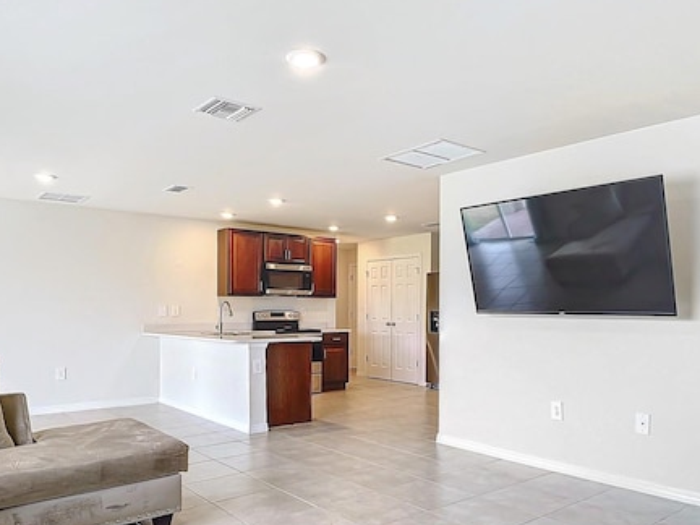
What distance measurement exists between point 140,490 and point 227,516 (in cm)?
57

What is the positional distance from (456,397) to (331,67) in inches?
120

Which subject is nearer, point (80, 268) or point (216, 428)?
point (216, 428)

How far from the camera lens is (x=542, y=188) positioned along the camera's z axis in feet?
13.8

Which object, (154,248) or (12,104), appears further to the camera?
(154,248)

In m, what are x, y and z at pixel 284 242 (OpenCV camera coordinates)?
(-0.91, -0.27, 7.82)

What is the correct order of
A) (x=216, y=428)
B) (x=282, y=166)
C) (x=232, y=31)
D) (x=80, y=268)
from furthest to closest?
(x=80, y=268), (x=216, y=428), (x=282, y=166), (x=232, y=31)

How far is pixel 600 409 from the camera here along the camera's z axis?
3.78m

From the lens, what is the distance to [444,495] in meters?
3.48

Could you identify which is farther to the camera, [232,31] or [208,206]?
[208,206]

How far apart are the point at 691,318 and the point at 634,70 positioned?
5.12 ft

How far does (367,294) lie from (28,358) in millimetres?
5448

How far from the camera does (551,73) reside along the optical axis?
9.20 feet

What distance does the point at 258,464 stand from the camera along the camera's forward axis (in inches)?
164

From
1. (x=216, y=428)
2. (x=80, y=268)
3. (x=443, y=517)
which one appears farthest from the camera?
(x=80, y=268)

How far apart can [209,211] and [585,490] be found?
5.04 m

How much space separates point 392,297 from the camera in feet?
30.8

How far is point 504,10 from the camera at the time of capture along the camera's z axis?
2.21 metres

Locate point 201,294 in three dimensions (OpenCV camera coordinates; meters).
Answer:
(-1.97, 0.43, 7.44)

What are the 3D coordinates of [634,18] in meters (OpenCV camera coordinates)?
(1.12, -0.96, 2.28)

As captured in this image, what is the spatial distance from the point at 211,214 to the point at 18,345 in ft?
8.57

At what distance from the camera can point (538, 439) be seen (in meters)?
4.13

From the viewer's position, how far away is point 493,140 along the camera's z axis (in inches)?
154
